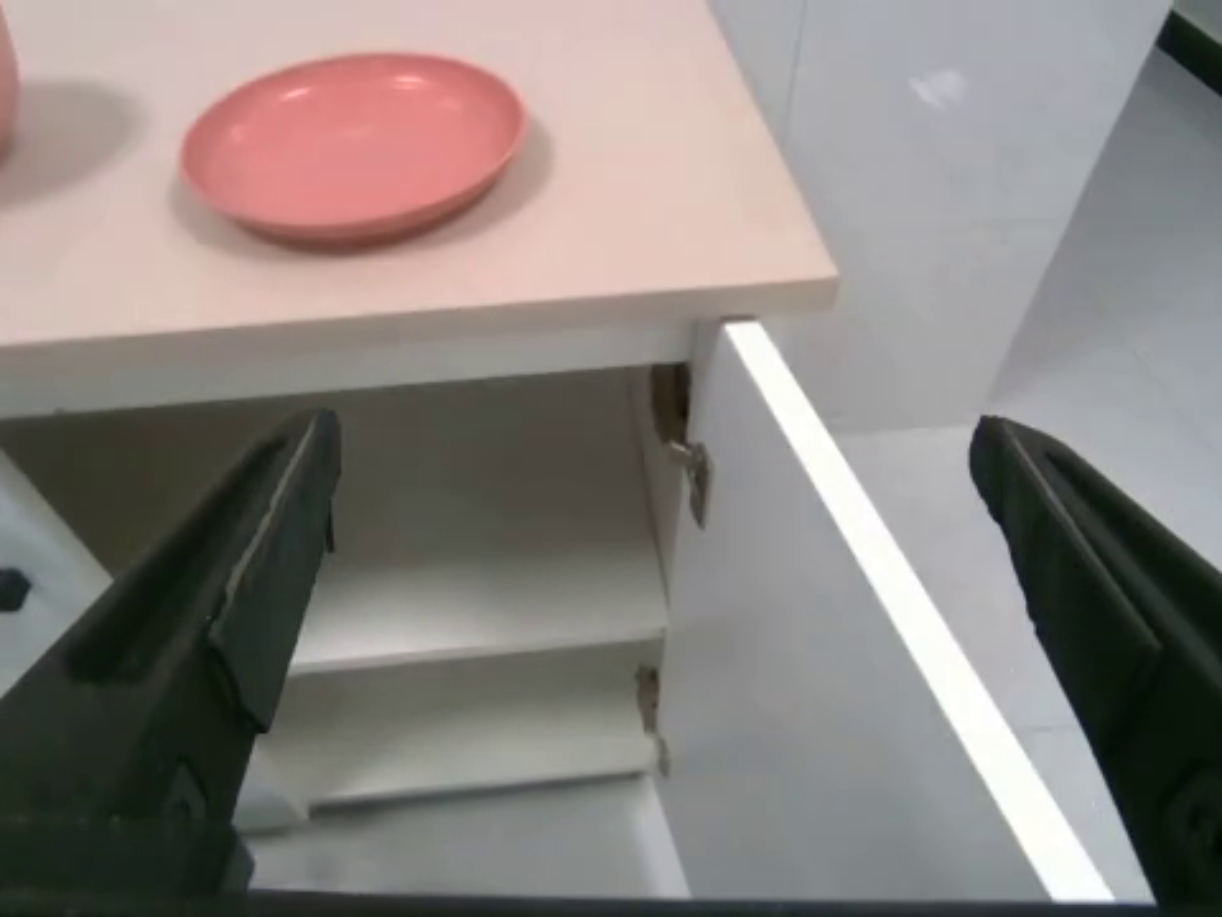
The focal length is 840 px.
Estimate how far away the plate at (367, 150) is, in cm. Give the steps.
Actual size ≈ 16.1 cm
Opposite edges: (181, 167), (523, 136)
Size in pixels = sqrt((523 - 181)^2 + (167 - 136)^2) = 343 px
Depth = focal length * actual size / size in pixels = 840 * 16.1 / 343 = 39.4 cm
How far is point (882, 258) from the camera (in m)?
1.061
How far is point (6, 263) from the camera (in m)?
0.365
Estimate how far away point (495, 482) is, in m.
0.735
